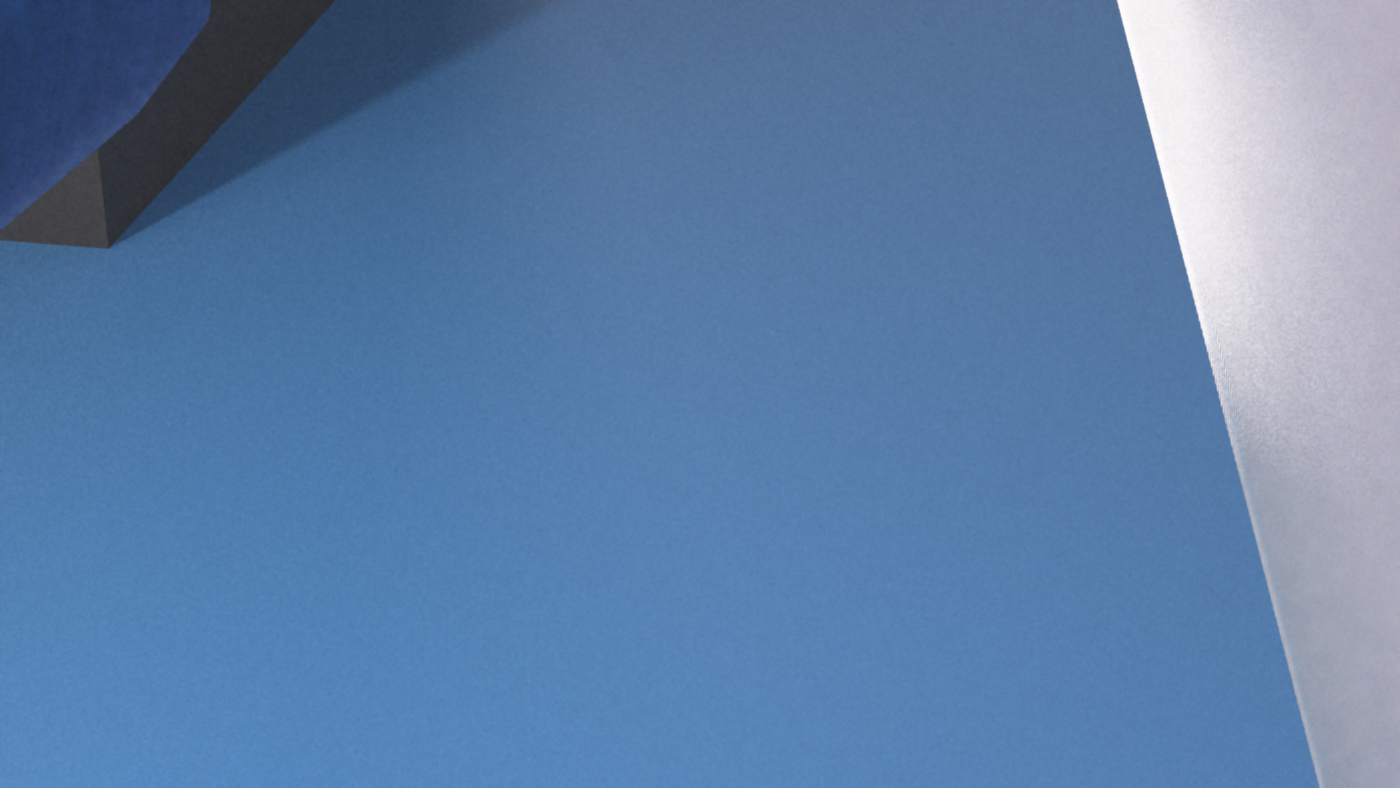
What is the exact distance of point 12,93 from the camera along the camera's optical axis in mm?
328

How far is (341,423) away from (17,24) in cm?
72.7

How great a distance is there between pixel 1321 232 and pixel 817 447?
64.6 centimetres

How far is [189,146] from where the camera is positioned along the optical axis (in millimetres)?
1254

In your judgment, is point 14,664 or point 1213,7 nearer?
point 1213,7

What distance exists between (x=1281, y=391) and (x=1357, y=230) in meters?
0.028

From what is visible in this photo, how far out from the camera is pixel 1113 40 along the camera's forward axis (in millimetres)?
1363

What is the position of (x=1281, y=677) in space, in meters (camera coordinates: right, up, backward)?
(0.170, -0.083, -0.901)

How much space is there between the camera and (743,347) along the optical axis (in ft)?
3.599

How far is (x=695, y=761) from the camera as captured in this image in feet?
2.841

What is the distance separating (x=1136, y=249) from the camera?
1.167m

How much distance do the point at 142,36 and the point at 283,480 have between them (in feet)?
2.172

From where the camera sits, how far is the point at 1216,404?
1054 millimetres

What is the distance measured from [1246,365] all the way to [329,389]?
2.280ft

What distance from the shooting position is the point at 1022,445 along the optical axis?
102.9 cm

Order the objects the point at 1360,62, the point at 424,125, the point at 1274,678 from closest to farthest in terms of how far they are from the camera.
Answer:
the point at 1360,62 < the point at 1274,678 < the point at 424,125

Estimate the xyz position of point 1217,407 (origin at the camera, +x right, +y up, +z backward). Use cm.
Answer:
(17.7, -0.5, -105.2)

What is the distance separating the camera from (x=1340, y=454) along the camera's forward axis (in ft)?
1.315

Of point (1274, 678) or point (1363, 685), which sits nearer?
point (1363, 685)

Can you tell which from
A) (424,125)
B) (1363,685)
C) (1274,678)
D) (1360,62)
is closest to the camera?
(1360,62)

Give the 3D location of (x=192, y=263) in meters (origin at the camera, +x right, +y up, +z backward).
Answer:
(-0.192, 0.049, -1.166)

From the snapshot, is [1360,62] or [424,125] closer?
[1360,62]

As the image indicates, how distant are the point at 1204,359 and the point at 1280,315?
27.41 inches
